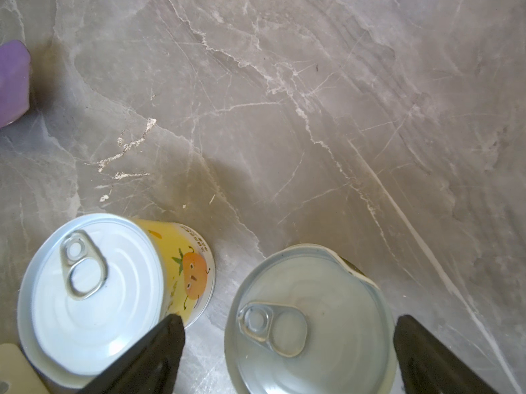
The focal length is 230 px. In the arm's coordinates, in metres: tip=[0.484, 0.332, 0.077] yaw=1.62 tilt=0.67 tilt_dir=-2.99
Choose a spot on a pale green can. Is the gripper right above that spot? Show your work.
Pale green can: at (308, 326)
Going straight down, the gripper lands at: (287, 324)
Error right in the image ≈ 0.009 m
Error up in the image ≈ 0.000 m
Image right, in the arm's axes = (cos(yaw), sin(yaw)) = (cos(1.62), sin(1.62)) = (-0.049, 0.999)
Image up, in the arm's axes = (-sin(yaw), cos(yaw)) = (-0.999, -0.049)
Move = error right × image right + error up × image up = 0.009 × (-0.049, 0.999) + 0.000 × (-0.999, -0.049) = (0.000, 0.009) m
Goal = tip + move = (0.484, 0.332) + (0.000, 0.009) = (0.484, 0.341) m
Length of the move = √(0.000² + 0.009²) = 0.009 m
Lined up (within 0.02 m)? 0.009 < 0.02, so yes
